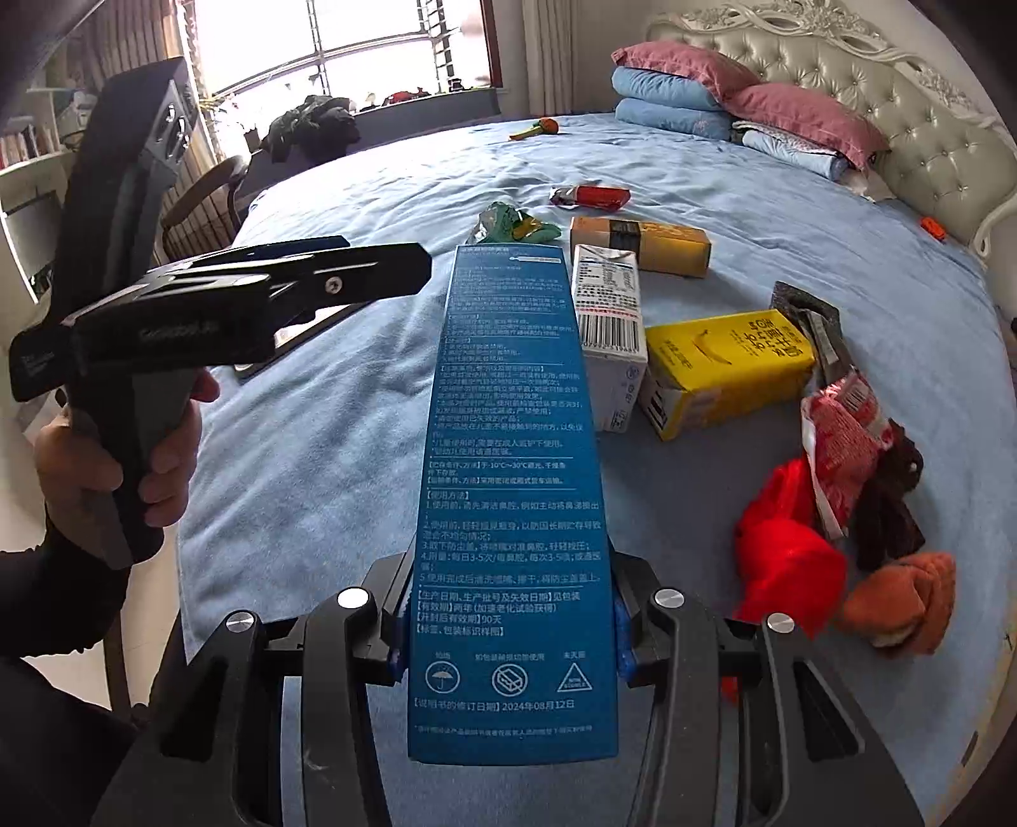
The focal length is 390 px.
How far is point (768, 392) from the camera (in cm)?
18.7
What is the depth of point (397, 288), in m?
0.126
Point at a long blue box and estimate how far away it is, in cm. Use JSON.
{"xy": [513, 679], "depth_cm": 7.0}
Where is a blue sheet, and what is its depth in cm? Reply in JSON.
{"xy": [305, 489], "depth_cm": 19.6}
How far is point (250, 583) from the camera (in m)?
0.159
